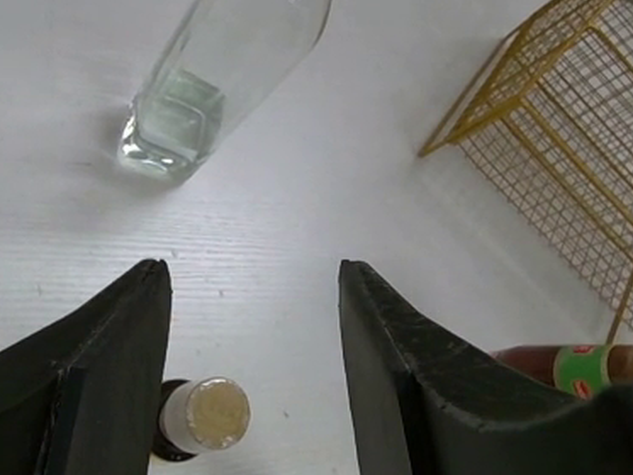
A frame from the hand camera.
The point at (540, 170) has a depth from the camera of 64.5 centimetres.
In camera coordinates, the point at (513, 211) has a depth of 61.3 centimetres.
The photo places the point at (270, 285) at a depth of 46.4 centimetres.
